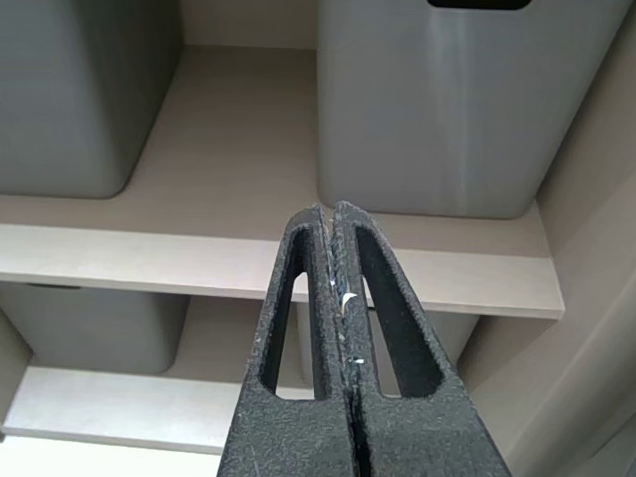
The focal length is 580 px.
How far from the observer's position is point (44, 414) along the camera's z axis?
2.785 ft

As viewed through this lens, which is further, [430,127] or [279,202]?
[279,202]

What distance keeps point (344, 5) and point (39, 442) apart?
0.779 m

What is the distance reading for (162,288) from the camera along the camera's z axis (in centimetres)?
55.6

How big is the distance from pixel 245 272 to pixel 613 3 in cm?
37.5

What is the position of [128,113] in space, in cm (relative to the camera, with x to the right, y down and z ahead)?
(-20.2, -13.3, 60.0)

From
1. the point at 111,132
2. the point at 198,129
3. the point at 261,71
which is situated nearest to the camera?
the point at 111,132

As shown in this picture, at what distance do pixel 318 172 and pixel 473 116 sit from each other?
168mm

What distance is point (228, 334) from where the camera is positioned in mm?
954

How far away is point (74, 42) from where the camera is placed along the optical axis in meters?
0.472

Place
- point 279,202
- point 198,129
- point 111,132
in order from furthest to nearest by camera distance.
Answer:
point 198,129 > point 279,202 > point 111,132

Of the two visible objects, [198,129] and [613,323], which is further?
[198,129]

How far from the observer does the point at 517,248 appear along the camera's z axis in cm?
59.6

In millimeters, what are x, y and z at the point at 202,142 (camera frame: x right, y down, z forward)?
(-139, -116, 686)

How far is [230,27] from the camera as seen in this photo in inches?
31.88

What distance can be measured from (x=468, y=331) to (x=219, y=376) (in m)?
0.395

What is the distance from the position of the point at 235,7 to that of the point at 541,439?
0.664m

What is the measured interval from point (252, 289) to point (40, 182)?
0.257 metres

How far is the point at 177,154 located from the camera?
66.9 cm

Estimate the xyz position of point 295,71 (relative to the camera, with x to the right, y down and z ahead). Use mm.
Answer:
(-32, -229, 793)

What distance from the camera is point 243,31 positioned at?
0.815 metres

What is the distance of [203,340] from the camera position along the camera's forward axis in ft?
3.101

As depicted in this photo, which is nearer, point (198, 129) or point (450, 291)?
point (450, 291)
